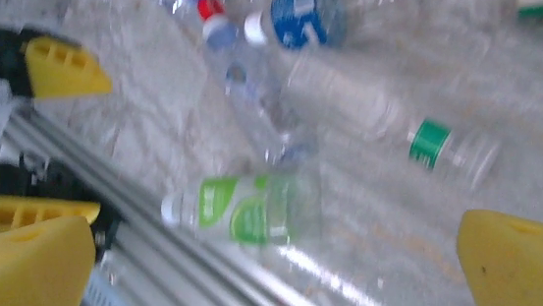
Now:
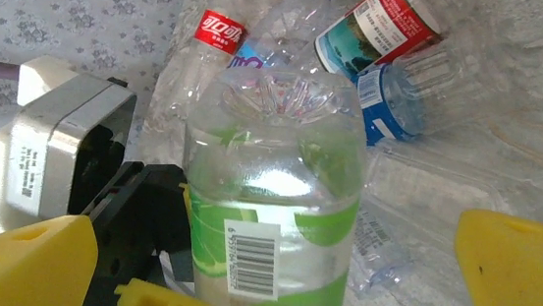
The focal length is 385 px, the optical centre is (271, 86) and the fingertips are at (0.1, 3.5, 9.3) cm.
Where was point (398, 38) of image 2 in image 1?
out of view
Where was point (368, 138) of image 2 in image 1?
[296, 40]
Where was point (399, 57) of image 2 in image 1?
out of view
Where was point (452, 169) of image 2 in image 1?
[361, 75]
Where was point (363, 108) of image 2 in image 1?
[296, 12]
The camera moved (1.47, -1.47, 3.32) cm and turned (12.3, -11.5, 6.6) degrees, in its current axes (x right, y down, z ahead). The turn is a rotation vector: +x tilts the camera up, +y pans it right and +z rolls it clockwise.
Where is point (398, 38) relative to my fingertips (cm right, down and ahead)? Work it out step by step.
In image 1: out of view, so can't triangulate
Estimated depth ≈ 31.0 cm
Right of the camera = (x − centre x) × depth / focal length = (398 − 271) × 31.0 / 385 = 10.2 cm
Down from the camera = (y − centre y) × depth / focal length = (38 − 86) × 31.0 / 385 = -3.9 cm
Offset = (right, down, depth) − fingertips = (10.2, -3.9, 31.0) − (0.1, 3.5, 9.3) = (10.1, -7.4, 21.7) cm
Between the fingers? no
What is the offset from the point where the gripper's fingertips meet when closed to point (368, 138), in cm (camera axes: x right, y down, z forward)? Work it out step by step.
In image 1: (296, 40)
Lens distortion: small
Corrected for the turn = (296, 40) rotated by (-12.3, 11.5, -6.6) degrees = (375, 116)
Shift in y = 116 − 138 = -22 px
Pixels from centre = 116 − 86 = 30 px
Depth = (focal length × move down − pixels from centre × move ahead) / shift = (385 × (-1.47) − 30 × 3.32) / (-22) = (-565.95 − 99.6) / (-22) = -665.55 / (-22) = 30.3 cm
Right of the camera = (x − centre x) × depth / focal length = (368 − 271) × 30.3 / 385 = 7.6 cm
Down from the camera = (y − centre y) × depth / focal length = (138 − 86) × 30.3 / 385 = 4.1 cm
Offset = (right, down, depth) − fingertips = (7.6, 4.1, 30.3) − (0.1, 3.5, 9.3) = (7.5, 0.6, 21.0) cm
Between the fingers? no
